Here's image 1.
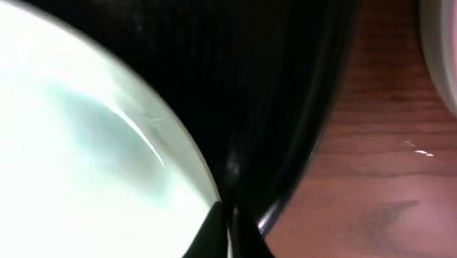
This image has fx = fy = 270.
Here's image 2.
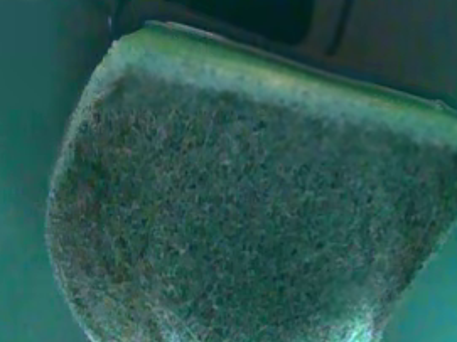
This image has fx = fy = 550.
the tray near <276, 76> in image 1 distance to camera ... 10.6 cm.
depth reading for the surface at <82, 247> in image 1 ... 12.1 cm.
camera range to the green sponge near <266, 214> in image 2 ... 8.5 cm.
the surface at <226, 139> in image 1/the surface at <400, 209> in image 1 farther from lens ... The surface at <400, 209> in image 1.
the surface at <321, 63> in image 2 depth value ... 10.4 cm.
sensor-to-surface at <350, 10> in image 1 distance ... 10.2 cm.
